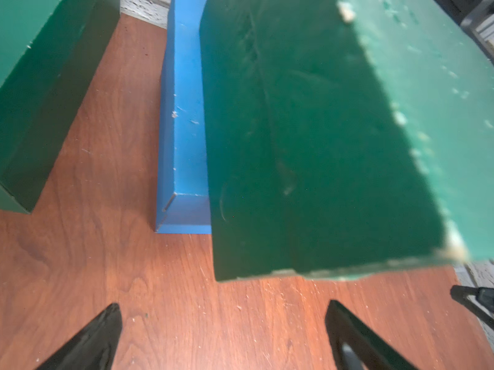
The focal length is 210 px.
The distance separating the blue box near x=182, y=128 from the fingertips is 126 mm.
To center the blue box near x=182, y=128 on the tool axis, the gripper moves 36 mm to the left and 53 mm up.
